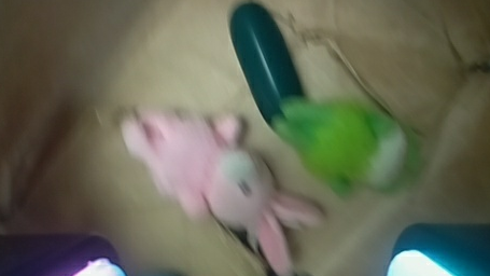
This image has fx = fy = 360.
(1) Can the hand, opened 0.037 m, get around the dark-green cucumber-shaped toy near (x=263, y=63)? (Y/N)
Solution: Y
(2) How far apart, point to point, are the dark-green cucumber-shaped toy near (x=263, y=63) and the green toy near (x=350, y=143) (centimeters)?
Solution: 5.8 cm
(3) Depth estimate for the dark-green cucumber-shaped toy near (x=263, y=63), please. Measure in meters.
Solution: 0.179 m
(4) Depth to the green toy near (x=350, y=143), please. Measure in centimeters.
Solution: 16.7 cm
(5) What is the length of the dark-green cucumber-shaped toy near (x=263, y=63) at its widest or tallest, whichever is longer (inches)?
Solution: 2.2 in
